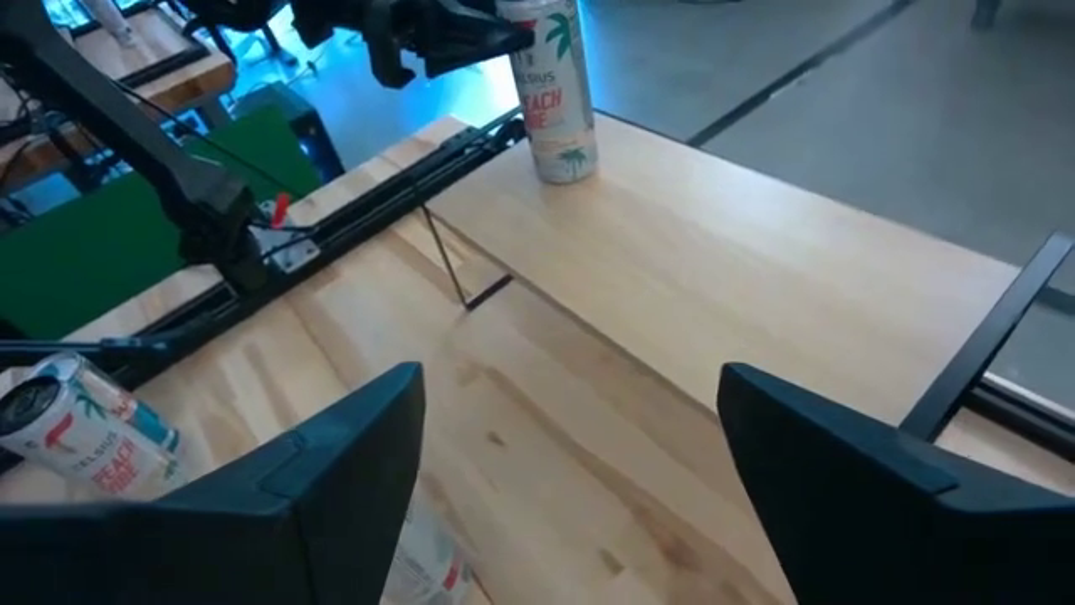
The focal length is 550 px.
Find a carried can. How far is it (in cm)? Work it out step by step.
Position in the image: (69, 367)
Opposite edges: (44, 359), (178, 434)
Size in pixels = √((178 - 44)² + (434 - 359)²) = 154 px
True size ≈ 13.5 cm
Depth = focal length · true size / size in pixels = 550 · 13.5 / 154 = 48.2 cm
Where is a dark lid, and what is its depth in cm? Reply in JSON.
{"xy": [27, 400], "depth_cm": 42.1}
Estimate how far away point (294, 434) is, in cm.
7.4
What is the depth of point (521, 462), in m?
0.47
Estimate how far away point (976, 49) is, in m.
2.24
